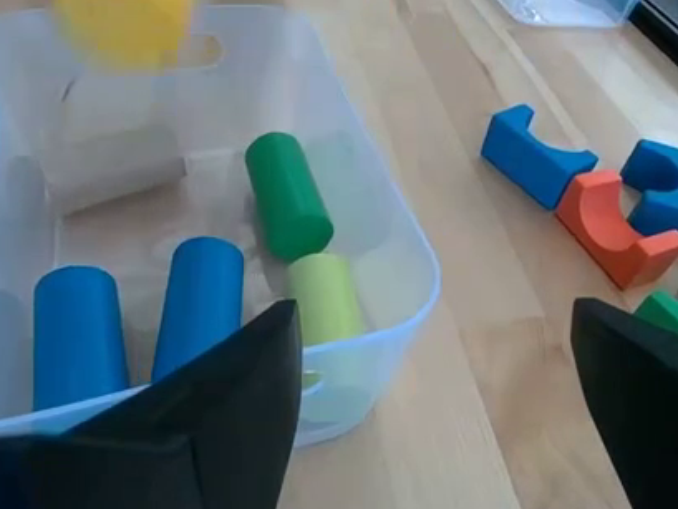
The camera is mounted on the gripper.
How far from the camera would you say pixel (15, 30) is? 24.1 centimeters
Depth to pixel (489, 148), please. 32.7 centimeters
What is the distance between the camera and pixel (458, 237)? 28.7 centimeters
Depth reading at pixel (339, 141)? 24.5 centimeters
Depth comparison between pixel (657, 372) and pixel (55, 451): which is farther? Pixel (657, 372)
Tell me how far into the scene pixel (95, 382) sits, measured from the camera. 18.8 centimeters
